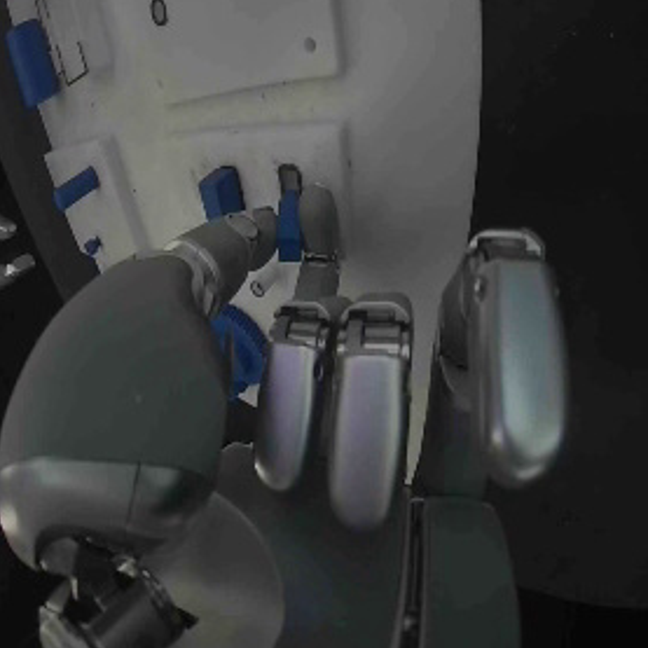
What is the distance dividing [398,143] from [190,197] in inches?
4.84

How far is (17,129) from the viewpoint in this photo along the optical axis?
266 millimetres

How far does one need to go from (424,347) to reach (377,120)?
0.311ft

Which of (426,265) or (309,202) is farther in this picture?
(426,265)

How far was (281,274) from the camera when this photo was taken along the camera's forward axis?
18.5 centimetres

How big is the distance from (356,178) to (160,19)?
11.5 centimetres

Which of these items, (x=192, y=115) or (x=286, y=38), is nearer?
(x=286, y=38)

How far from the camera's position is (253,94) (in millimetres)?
127

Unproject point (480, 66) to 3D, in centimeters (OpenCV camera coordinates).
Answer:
(5.8, -6.6, 8.9)

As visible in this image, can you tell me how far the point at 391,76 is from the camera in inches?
4.03

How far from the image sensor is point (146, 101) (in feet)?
0.496

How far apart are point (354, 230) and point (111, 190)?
191 millimetres

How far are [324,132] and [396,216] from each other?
0.140ft

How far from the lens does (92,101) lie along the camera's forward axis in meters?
0.170

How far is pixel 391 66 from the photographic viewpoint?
100mm

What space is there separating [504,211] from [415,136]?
44 millimetres

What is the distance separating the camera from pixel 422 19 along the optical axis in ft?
0.285

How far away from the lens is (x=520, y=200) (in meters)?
0.113

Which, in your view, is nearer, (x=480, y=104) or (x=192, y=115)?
(x=480, y=104)

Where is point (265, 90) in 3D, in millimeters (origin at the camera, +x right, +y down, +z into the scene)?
(-23, -83, 123)

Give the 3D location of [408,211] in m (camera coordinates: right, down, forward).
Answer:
(0.037, -0.037, 0.131)
